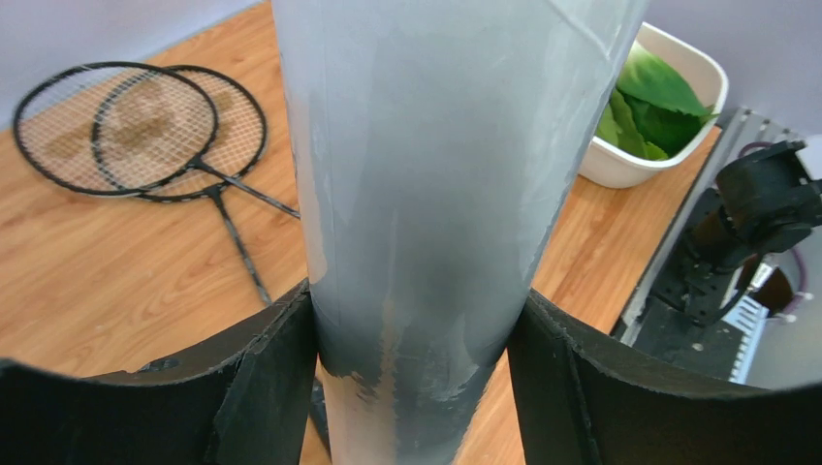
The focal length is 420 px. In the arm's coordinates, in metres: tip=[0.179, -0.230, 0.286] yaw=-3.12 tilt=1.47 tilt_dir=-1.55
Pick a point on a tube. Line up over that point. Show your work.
Tube: pixel (446, 91)
Where the gripper would land: (396, 421)
Gap right in the picture ~ 0.000 m
Gap up in the picture ~ -0.015 m (measured in the arm's xy plane; from this camera angle, the point appears above the landing spot)
Picture right, in the arm's axes = (cos(yaw), sin(yaw)) = (cos(-3.12), sin(-3.12)) = (-1.000, -0.022)
Picture up, in the arm's axes = (-sin(yaw), cos(yaw)) = (0.022, -1.000)
Move = gap right * picture right + gap up * picture up = 0.000 * (-1.000, -0.022) + (-0.015) * (0.022, -1.000) = (0.000, 0.015) m
Target = tip + move = (0.179, -0.230) + (0.000, 0.015) = (0.179, -0.215) m
Length of the move = sqrt(0.000**2 + 0.015**2) = 0.015 m
Already lined up (within 0.02 m)? 0.015 < 0.02, so yes
